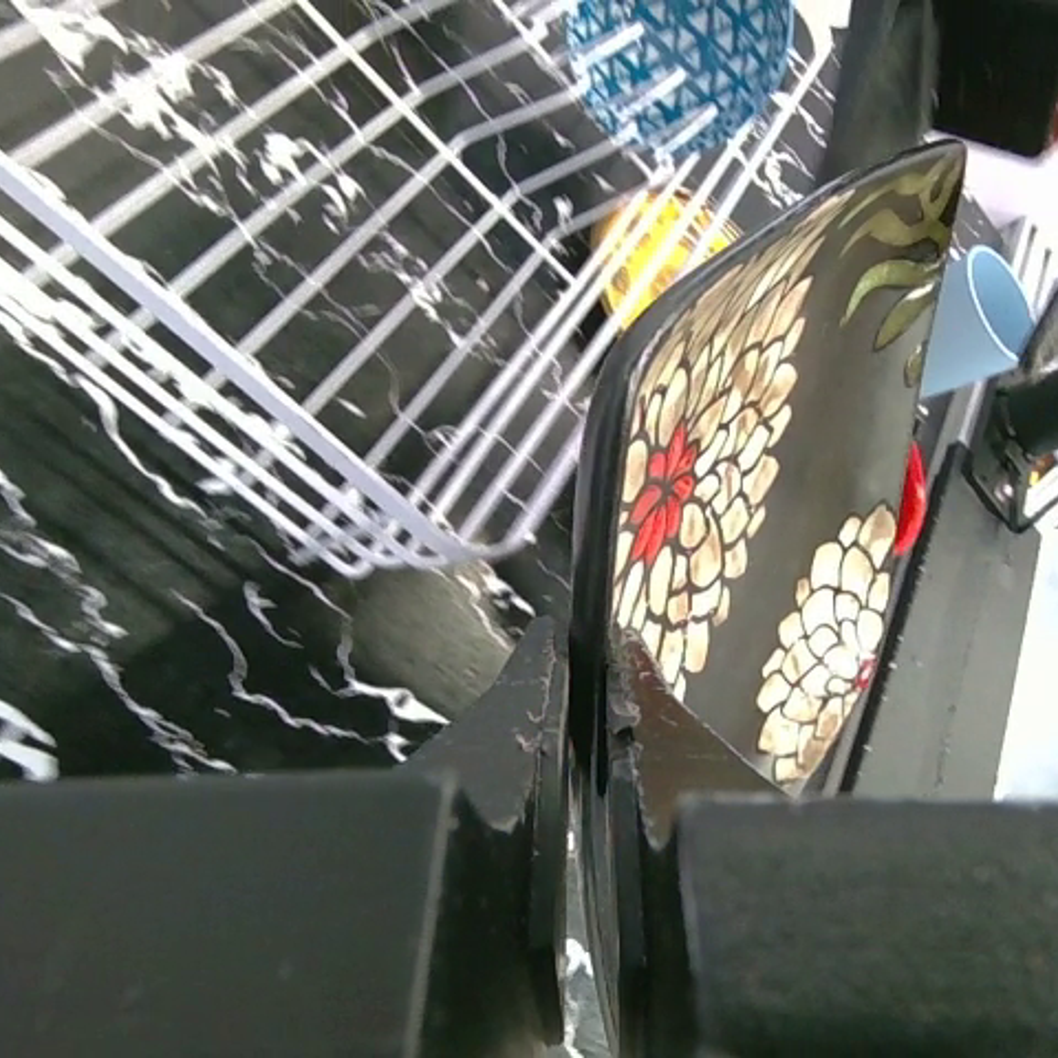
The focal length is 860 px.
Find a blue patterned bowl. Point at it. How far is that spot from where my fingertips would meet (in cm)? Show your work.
Where the fingertips would meet: pixel (596, 648), depth ≈ 14.9 cm
Blue patterned bowl: pixel (682, 56), depth ≈ 45.2 cm
Forward = object depth − fingertip depth = 45.2 − 14.9 = 30.3 cm
Right of the fingertips ≈ 4.2 cm
Down from the fingertips ≈ -27.4 cm
Total distance = √(forward² + right² + down²) = √(30.3² + 4.2² + (-27.4)²) = 41.1 cm
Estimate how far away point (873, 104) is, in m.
0.246
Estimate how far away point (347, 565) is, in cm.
33.6
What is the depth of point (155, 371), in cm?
31.1
